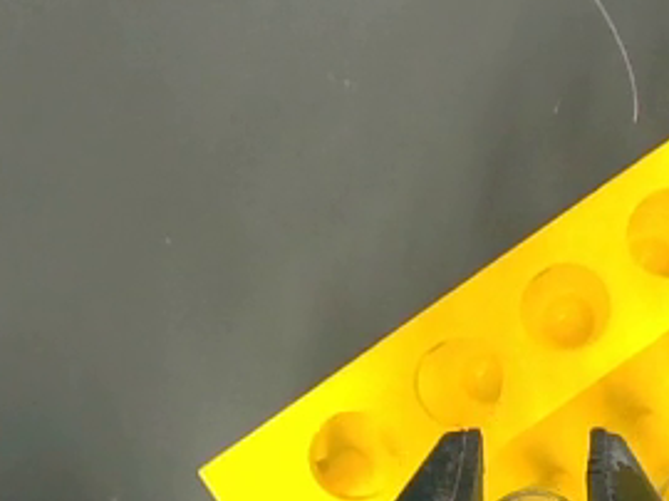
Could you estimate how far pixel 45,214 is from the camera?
0.367 m.
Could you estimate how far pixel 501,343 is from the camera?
0.230 m.
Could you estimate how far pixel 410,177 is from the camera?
0.336 m.
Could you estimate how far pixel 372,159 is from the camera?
0.340 m.
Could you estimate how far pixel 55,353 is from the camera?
0.360 m.
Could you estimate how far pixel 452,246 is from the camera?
0.329 m.
